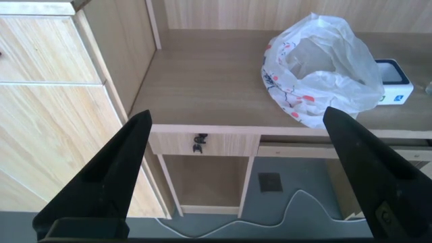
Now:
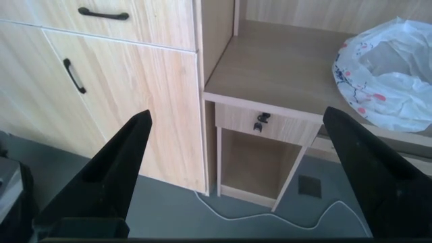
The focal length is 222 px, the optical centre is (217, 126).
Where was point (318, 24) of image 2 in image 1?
[244, 25]
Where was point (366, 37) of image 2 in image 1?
[288, 36]
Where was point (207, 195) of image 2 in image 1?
[169, 218]
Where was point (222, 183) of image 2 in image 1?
[181, 203]
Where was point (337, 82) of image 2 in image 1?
[268, 88]
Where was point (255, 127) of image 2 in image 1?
[195, 149]
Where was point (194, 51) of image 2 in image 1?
[100, 83]
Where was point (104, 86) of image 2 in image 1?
[5, 135]
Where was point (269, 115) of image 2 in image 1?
[206, 135]
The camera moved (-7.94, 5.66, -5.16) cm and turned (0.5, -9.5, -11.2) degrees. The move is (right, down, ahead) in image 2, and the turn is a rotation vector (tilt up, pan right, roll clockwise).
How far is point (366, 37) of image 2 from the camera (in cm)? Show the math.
Same point in image 1: (288, 36)
Lens distortion: small
With the camera's turn undone = (288, 36) rotated by (-0.5, 9.5, 11.2) degrees = (348, 52)
Shift in x = 348 - 366 = -18 px
Pixels from centre = 348 - 217 = 131 px
Depth = (focal length · move right - pixels from centre · move ahead) / shift = (222 · (-7.94) - 131 · (-5.16)) / (-18) = (-1762.68 - (-675.96)) / (-18) = -1086.72 / (-18) = 60.4 cm
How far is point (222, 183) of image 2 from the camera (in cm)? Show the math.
Same point in image 1: (181, 203)
Lens distortion: small
With the camera's turn undone = (181, 203) rotated by (-0.5, 9.5, 11.2) degrees = (204, 199)
Shift in x = 204 - 222 = -18 px
Pixels from centre = 204 - 217 = -13 px
Depth = (focal length · move right - pixels from centre · move ahead) / shift = (222 · (-7.94) - (-13) · (-5.16)) / (-18) = (-1762.68 - 67.08) / (-18) = -1829.76 / (-18) = 101.7 cm
